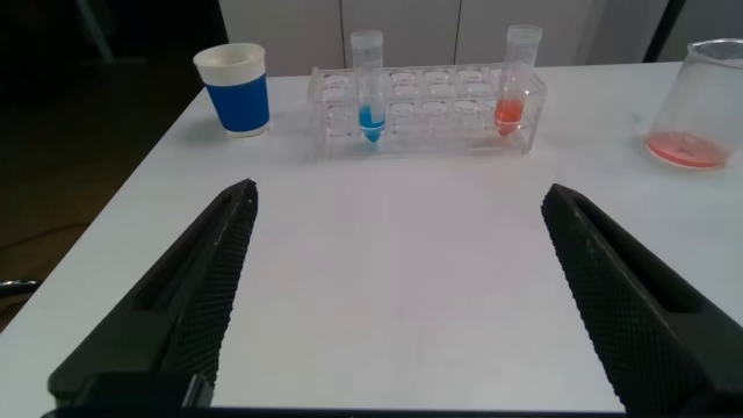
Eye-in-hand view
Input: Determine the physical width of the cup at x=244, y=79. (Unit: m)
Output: 0.065 metres.
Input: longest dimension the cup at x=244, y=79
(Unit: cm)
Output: 10.9 centimetres.
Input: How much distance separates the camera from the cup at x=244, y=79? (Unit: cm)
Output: 41.4 centimetres.
